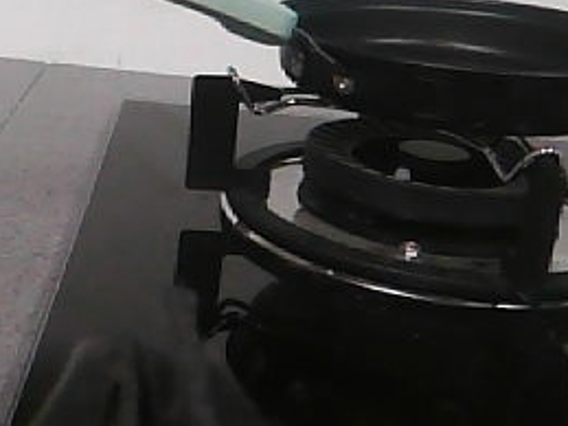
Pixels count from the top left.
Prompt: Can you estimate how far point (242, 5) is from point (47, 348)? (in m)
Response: They're about 0.140 m apart.

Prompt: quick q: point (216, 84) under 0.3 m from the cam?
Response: no

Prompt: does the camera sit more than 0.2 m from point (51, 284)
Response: yes

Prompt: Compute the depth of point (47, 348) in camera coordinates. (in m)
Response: 0.337 m.

